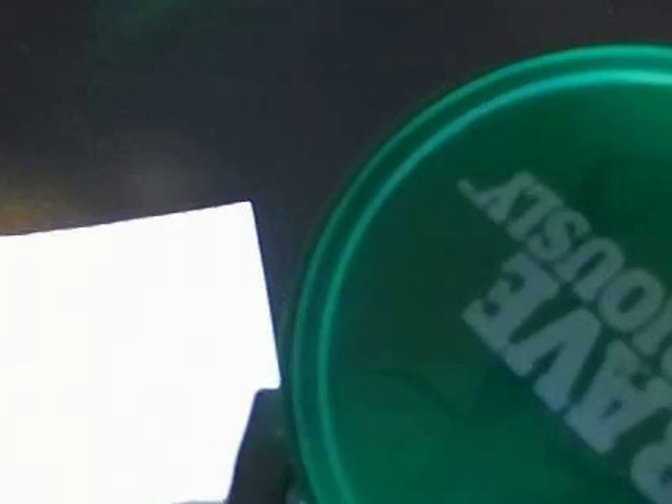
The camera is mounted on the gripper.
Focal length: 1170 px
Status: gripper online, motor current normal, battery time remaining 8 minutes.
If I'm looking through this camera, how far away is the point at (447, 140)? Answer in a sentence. The distance from the camera to the point at (447, 140) comes out to 156 mm.
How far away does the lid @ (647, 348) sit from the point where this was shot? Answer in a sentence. From where the picture was taken, the lid @ (647, 348) is about 141 mm away.
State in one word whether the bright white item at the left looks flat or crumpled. Flat
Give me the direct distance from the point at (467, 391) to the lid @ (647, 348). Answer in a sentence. The distance from the point at (467, 391) to the lid @ (647, 348) is 23 mm.
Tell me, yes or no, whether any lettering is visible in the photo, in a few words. Yes, there is lettering.
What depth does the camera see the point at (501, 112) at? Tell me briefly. The point at (501, 112) is at a depth of 156 mm.
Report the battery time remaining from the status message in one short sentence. The battery time remaining is 8 minutes.
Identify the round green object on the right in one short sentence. It looks like a green plastic lid with pale printed text.
